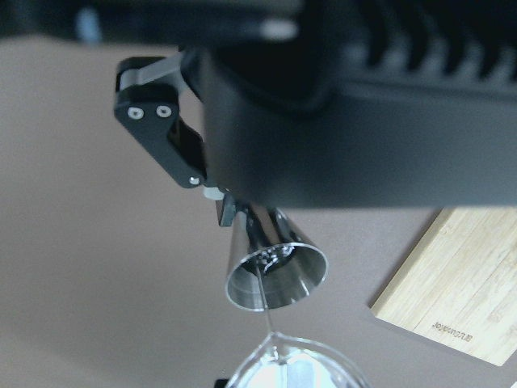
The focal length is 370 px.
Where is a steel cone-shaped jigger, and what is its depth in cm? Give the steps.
Pixel: (268, 242)
Endpoints: (230, 255), (326, 267)
Size in pixels = sqrt((326 - 230)^2 + (267 - 255)^2) = 97 px
True size ≈ 4.6 cm
Depth = focal length * true size / size in pixels = 370 * 4.6 / 97 = 17.5 cm
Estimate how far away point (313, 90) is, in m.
0.063
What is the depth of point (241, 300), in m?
0.176
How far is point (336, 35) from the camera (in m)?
0.055
